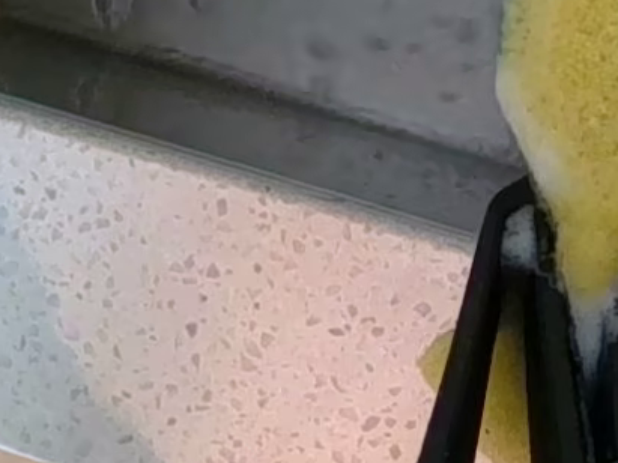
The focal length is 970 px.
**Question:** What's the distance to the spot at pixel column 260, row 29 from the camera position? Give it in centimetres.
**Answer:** About 50.4 centimetres

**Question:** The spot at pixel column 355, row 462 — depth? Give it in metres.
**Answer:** About 0.283 metres

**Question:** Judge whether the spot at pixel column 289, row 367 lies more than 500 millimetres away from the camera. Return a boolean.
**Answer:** False

